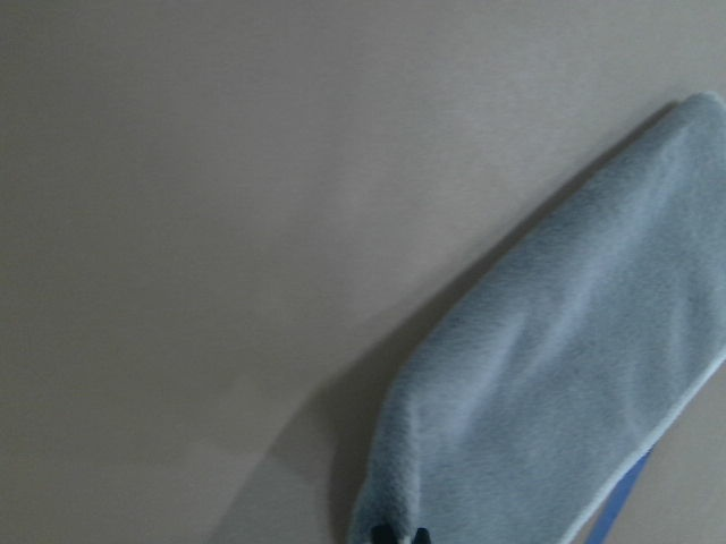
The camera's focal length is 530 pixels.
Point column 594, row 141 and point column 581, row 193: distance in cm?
2.6
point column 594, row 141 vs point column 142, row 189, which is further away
point column 594, row 141
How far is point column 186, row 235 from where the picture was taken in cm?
16.8
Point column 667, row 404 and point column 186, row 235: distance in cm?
22.3
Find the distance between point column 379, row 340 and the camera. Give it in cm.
19.5
